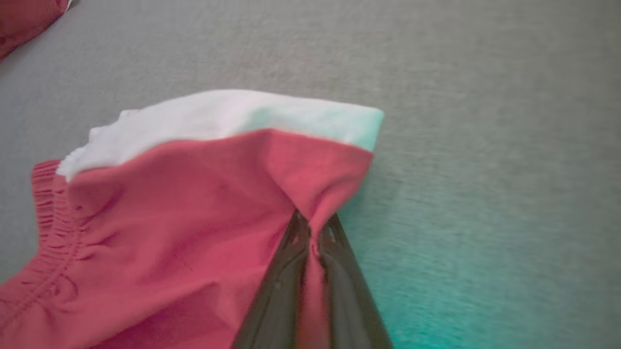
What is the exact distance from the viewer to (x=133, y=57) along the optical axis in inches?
7.34

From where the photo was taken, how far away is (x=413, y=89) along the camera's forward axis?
121 millimetres

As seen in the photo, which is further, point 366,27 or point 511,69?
point 366,27

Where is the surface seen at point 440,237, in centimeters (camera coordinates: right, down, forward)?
(5.4, 1.8, 9.9)

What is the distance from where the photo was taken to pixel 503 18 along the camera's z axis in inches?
4.98

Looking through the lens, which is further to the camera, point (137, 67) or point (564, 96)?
point (137, 67)

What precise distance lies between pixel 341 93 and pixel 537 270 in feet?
0.384

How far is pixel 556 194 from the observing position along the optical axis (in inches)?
3.71

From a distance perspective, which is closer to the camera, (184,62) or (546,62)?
(546,62)

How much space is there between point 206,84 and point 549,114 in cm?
18.7

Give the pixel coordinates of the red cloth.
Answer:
(194, 203)

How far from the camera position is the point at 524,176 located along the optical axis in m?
0.099

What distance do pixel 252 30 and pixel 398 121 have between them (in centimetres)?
12.4

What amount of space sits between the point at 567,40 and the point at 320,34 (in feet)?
0.439

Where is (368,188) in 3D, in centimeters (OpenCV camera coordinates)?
(2.7, -0.3, 11.0)

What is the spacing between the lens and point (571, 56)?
11.1 cm

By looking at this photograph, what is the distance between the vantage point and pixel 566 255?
0.088 metres

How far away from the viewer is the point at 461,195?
0.101 metres
